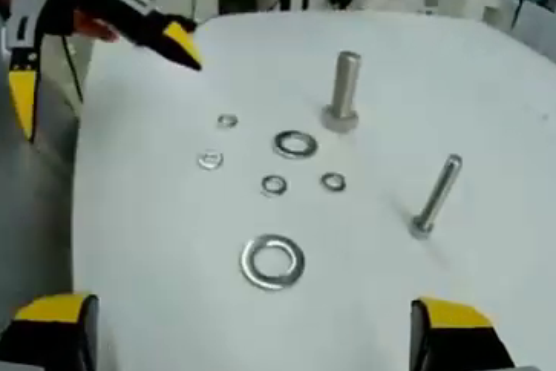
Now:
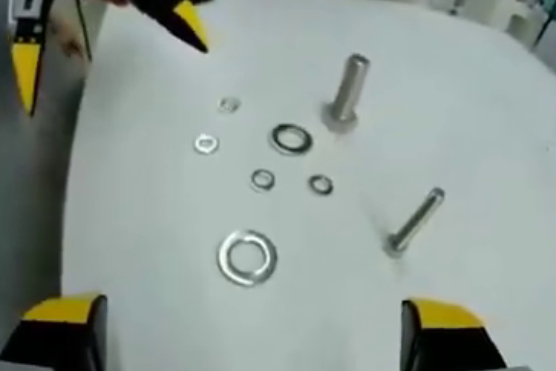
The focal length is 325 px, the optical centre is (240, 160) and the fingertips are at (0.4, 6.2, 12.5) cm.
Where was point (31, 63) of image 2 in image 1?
[28, 89]
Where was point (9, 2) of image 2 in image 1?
[2, 35]
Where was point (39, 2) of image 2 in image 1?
[31, 33]
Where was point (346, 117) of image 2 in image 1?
[346, 114]
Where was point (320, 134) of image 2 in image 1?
[323, 136]
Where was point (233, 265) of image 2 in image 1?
[258, 271]
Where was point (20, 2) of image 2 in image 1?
[13, 34]
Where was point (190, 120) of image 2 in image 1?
[191, 139]
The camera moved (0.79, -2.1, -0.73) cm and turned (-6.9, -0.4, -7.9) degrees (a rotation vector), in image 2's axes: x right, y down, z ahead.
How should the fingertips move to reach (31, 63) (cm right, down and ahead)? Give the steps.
In image 1: (28, 89)
Lens distortion: noticeable, but triangulation still works here
Without the rotation = (28, 89) rotated by (6.9, 0.4, 7.9) degrees = (38, 17)
Shift in y = 17 - 63 = -46 px
Pixels from centre = 17 - 160 = -143 px
Depth = (focal length * move down - pixels from centre * move ahead) / shift = (325 * (-2.1) - (-143) * (-0.73)) / (-46) = (-682.5 - 104.39) / (-46) = -786.89 / (-46) = 17.1 cm
Right of the camera: about -13.4 cm
Down from the camera: about -6.2 cm
Offset = (right, down, depth) - fingertips = (-13.4, -6.2, 17.1) - (0.4, 6.2, 12.5) = (-13.8, -12.4, 4.6) cm
Would the fingertips close on that exact spot? no
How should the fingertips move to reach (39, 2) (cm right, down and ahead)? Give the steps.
In image 1: (31, 33)
Lens distortion: noticeable, but triangulation still works here
Without the rotation = (31, 33) rotated by (6.9, 0.4, 7.9) degrees = (45, -44)
Shift in y = -44 - 2 = -46 px
Pixels from centre = -44 - 160 = -204 px
Depth = (focal length * move down - pixels from centre * move ahead) / shift = (325 * (-2.1) - (-204) * (-0.73)) / (-46) = (-682.5 - 148.92) / (-46) = -831.42 / (-46) = 18.1 cm
Right of the camera: about -14.5 cm
Down from the camera: about -11.4 cm
Offset = (right, down, depth) - fingertips = (-14.5, -11.4, 18.1) - (0.4, 6.2, 12.5) = (-14.9, -17.6, 5.6) cm
Would the fingertips close on that exact spot? no
